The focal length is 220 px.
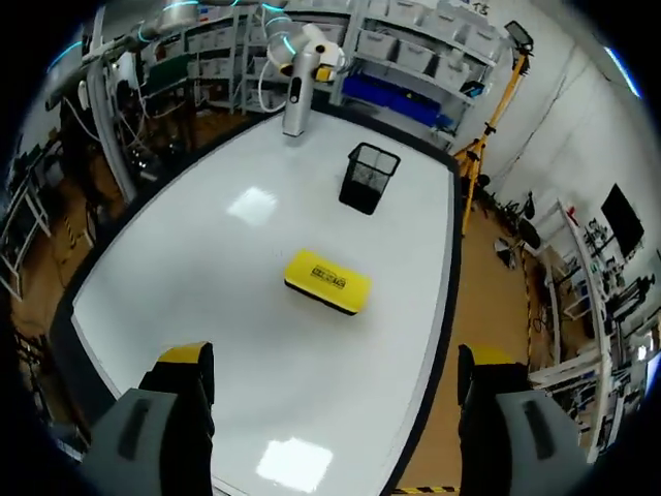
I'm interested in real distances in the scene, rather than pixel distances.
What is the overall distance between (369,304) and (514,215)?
280.8 centimetres

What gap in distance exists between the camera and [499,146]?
1.649m

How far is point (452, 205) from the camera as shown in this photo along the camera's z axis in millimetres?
484

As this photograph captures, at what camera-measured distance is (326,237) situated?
1.153 feet

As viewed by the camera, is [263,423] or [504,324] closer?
[263,423]

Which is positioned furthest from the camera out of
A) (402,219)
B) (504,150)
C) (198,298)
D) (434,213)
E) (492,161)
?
(492,161)

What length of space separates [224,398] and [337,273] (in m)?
0.220

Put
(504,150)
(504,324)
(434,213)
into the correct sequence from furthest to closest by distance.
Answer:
1. (504,150)
2. (504,324)
3. (434,213)

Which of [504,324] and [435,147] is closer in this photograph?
[435,147]

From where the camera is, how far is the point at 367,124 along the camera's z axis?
25.65 inches

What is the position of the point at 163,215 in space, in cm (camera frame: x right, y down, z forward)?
(-32.5, -7.1, 31.1)

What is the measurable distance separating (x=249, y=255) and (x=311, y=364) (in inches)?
6.98

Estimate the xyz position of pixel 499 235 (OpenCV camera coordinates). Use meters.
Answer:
(1.728, -0.191, 1.826)

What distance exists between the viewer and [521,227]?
1344mm

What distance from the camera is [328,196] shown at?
40.6cm

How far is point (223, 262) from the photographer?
0.955 feet

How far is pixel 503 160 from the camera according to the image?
1733 mm

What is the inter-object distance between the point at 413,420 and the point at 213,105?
3.544 metres

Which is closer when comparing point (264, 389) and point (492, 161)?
point (264, 389)

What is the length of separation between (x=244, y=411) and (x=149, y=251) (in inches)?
11.54

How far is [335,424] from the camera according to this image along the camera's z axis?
20.0 cm

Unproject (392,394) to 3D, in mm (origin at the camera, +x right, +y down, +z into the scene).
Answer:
(74, 182, 232)

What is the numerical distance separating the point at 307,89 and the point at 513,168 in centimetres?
259.5
